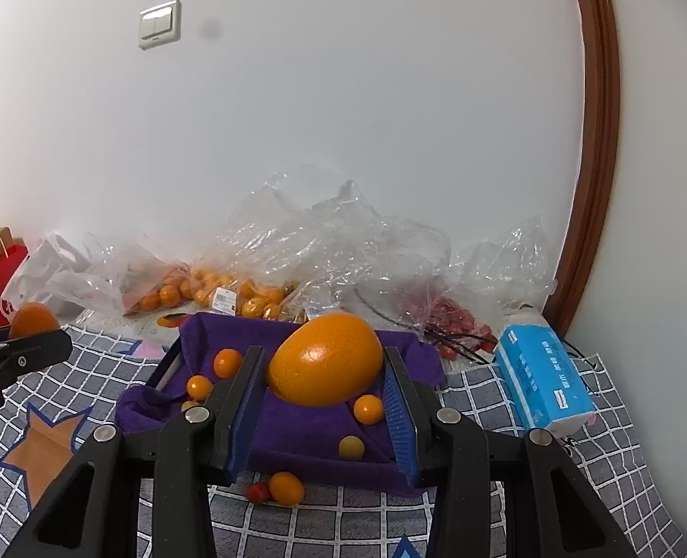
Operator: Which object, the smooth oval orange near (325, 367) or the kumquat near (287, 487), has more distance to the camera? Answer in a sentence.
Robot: Measured from the camera, the farther of the smooth oval orange near (325, 367) and the kumquat near (287, 487) is the kumquat.
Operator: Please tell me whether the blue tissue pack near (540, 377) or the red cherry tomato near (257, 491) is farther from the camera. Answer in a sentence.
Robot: As for the blue tissue pack near (540, 377) and the red cherry tomato near (257, 491), the farther away is the blue tissue pack.
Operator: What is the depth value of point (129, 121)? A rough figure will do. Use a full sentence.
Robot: The distance from the camera to point (129, 121) comes out to 17 inches.
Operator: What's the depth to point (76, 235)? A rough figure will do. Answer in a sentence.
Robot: As far as I can tell, point (76, 235) is 22 inches from the camera.
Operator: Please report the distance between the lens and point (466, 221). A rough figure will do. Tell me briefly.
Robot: Point (466, 221) appears at a camera distance of 21 inches.
